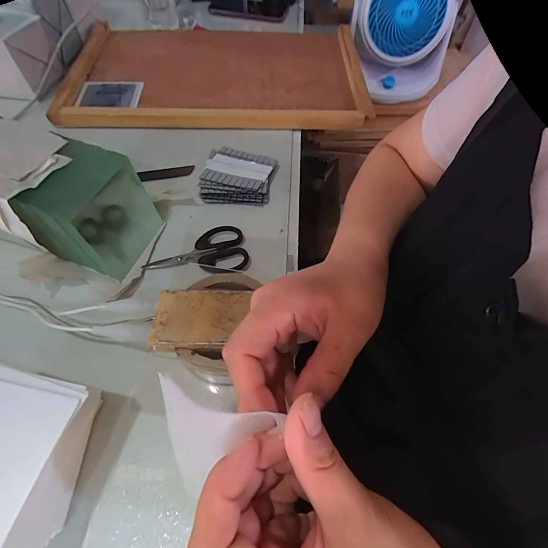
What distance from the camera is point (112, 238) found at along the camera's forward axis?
1.287ft

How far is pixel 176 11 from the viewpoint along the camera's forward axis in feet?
2.205

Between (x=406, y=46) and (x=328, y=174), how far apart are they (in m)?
0.357

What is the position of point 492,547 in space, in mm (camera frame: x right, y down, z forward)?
(132, 164, 199)

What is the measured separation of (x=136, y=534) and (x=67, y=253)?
0.855 feet

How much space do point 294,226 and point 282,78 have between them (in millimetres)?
330

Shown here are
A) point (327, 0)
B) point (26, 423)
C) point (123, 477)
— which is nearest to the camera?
point (26, 423)

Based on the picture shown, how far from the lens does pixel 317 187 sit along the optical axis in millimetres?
1080

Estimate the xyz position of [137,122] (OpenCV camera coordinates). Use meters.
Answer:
(-0.200, -0.223, 0.486)

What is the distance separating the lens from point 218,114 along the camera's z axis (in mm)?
481

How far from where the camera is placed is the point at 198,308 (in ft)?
0.930

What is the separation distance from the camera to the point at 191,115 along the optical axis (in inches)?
18.99

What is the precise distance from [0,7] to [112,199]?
0.326 meters

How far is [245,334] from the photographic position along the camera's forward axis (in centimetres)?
17.5

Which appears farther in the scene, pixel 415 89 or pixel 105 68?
pixel 415 89

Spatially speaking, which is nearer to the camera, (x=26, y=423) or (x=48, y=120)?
(x=26, y=423)

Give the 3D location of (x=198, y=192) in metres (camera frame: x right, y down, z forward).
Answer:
(-0.095, -0.102, 0.415)

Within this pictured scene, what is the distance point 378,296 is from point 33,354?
1.007ft

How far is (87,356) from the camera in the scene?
0.291 metres

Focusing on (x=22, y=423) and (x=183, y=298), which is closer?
(x=22, y=423)

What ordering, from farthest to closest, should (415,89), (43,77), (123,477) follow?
(415,89) → (43,77) → (123,477)

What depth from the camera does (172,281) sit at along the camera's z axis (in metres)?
0.357

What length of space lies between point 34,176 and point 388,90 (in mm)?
826
